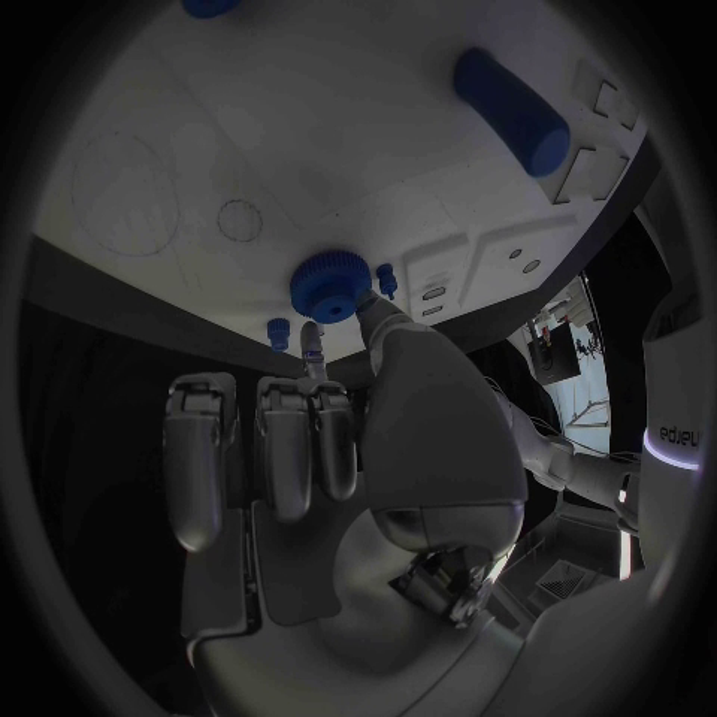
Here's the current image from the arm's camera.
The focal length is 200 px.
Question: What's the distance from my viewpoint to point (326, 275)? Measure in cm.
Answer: 12 centimetres

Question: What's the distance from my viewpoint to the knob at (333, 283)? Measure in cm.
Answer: 13 centimetres

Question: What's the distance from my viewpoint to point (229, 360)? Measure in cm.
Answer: 24 centimetres

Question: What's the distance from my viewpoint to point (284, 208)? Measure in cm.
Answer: 7 centimetres

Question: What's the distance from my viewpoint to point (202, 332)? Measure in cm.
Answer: 16 centimetres

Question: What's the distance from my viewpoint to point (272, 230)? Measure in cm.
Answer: 10 centimetres

